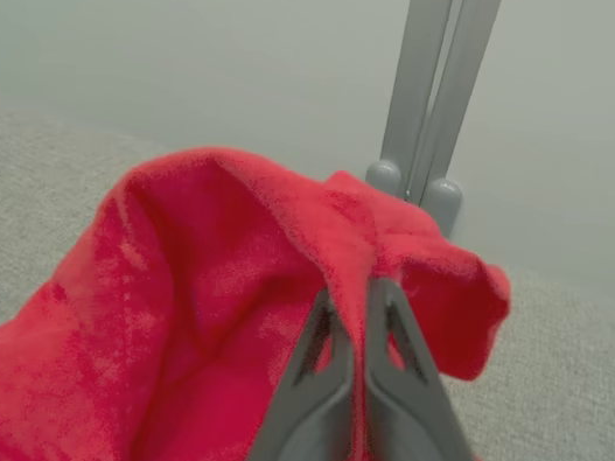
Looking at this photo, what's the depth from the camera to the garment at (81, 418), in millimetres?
138mm.
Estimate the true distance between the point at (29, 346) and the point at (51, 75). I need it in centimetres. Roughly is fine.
69cm.
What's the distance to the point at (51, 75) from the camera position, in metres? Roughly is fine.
0.75m.
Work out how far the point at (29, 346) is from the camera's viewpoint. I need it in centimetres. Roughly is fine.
15cm.
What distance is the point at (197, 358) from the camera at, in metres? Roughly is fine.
0.14m.
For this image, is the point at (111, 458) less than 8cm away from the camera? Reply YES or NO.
NO.
